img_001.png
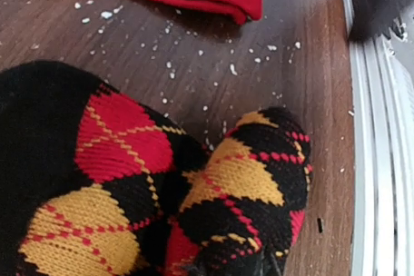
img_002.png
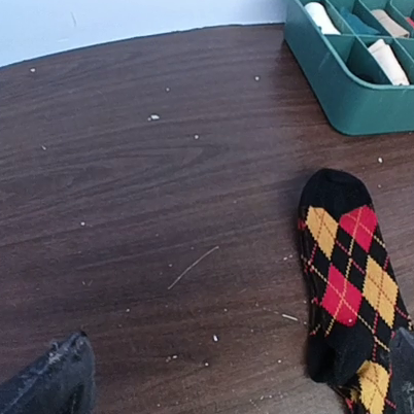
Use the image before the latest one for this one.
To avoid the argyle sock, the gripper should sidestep right.
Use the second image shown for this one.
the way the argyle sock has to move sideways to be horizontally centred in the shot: left.
